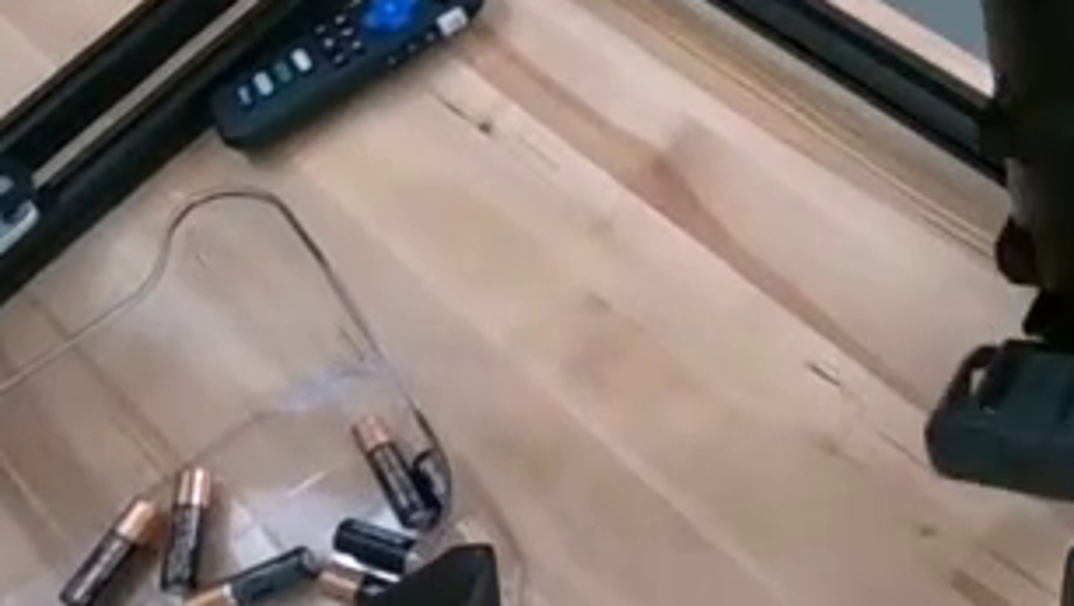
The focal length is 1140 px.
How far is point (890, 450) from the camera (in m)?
0.42
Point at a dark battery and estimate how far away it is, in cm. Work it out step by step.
Pixel: (131, 534)
Edges: (69, 603), (155, 507)
Apparent size = √((155 − 69)² + (603 − 507)²) = 129 px
Real size ≈ 4.8 cm
Depth = focal length × real size ÷ apparent size = 1140 × 4.8 ÷ 129 = 42.4 cm
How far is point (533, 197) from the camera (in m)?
0.49
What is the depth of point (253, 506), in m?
0.46
